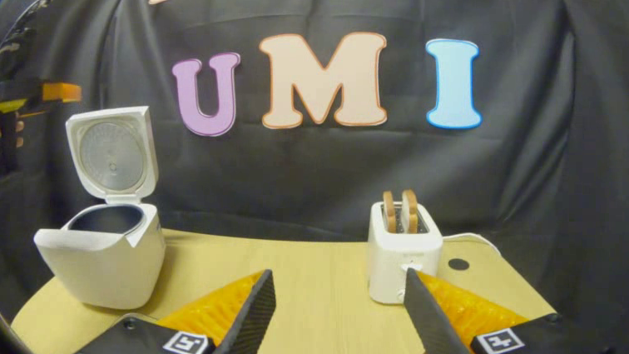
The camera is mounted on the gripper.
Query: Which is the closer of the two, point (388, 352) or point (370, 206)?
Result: Point (388, 352)
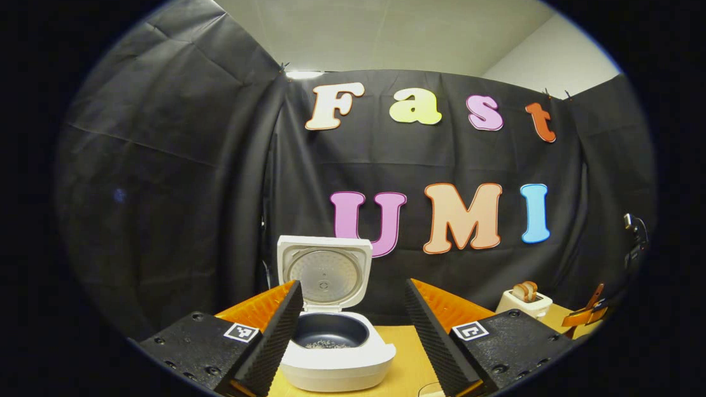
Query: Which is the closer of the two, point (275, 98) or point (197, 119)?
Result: Point (197, 119)
